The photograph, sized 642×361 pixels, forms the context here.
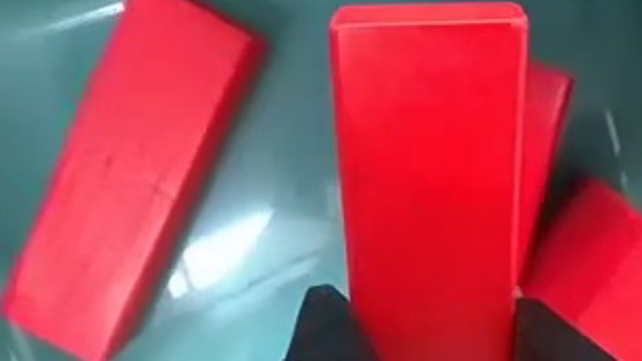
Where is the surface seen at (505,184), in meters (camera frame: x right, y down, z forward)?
(0.024, 0.000, 0.086)

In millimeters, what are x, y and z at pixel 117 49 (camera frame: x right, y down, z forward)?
(-43, -28, 160)

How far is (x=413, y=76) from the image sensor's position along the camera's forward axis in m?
0.083

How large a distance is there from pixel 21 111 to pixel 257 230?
0.064 meters

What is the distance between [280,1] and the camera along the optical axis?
166 millimetres

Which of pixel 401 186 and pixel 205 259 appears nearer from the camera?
pixel 401 186

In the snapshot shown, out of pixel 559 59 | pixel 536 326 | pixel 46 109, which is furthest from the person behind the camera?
pixel 46 109

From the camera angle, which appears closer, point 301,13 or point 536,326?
point 536,326

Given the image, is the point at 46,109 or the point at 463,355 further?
the point at 46,109

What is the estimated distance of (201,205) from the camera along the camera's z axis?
17.9 centimetres

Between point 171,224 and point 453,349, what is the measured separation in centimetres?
9.1

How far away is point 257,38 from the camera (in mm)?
159

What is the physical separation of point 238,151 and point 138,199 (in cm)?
2.6

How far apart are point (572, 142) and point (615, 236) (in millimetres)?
51

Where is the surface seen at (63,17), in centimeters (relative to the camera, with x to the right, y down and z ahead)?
(-5.9, -3.8, 17.6)

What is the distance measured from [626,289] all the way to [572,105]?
64 mm

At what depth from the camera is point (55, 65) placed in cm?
17.8

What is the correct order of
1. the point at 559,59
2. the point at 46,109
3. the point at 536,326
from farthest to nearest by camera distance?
1. the point at 46,109
2. the point at 559,59
3. the point at 536,326

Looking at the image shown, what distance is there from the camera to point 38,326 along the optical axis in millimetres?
174

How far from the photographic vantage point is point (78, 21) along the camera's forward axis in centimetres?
17.6

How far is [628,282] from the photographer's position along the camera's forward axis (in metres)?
0.105

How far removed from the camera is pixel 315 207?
0.173 m
